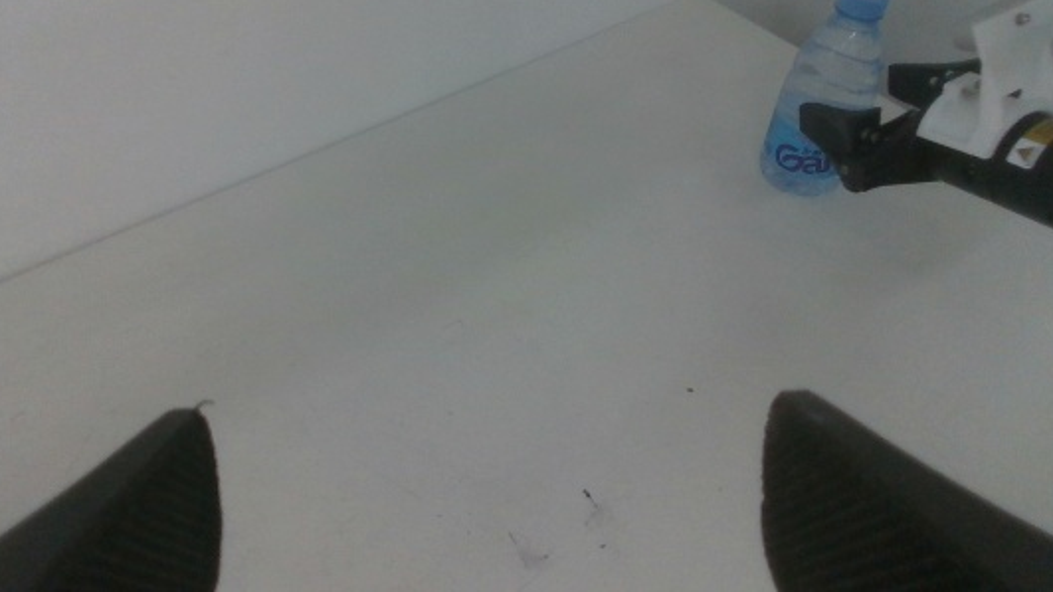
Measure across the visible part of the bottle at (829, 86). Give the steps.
Actual size ≈ 6.1 cm
Opposite edges: (790, 69), (873, 105)
Size in the image = sqrt((873 - 790)^2 + (105 - 69)^2) = 90 px
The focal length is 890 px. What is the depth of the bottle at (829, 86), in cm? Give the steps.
Distance from the camera = focal length * actual size / size in the image = 890 * 6.1 / 90 = 60.3 cm
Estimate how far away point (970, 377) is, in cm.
56.6
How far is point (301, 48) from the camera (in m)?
0.668
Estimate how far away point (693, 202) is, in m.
0.681
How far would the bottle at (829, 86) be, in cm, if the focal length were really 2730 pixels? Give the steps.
Distance from the camera = focal length * actual size / size in the image = 2730 * 6.1 / 90 = 185.0 cm
